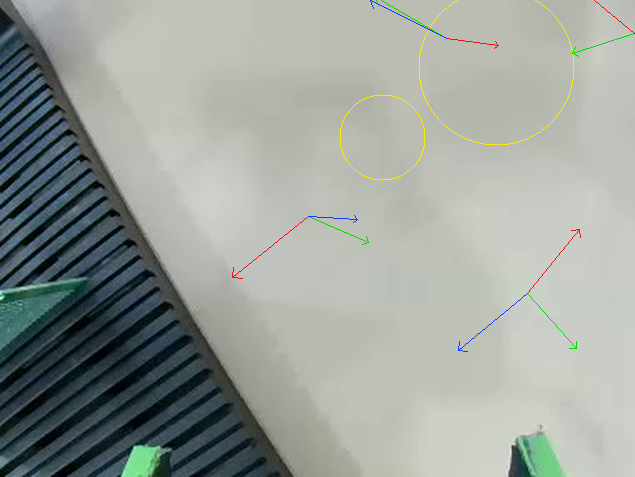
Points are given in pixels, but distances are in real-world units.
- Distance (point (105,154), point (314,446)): 17cm
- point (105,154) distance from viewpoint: 28cm
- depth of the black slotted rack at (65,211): 25cm
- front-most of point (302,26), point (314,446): point (314,446)
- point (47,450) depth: 23cm
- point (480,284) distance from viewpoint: 24cm
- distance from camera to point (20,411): 24cm
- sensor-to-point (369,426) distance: 24cm
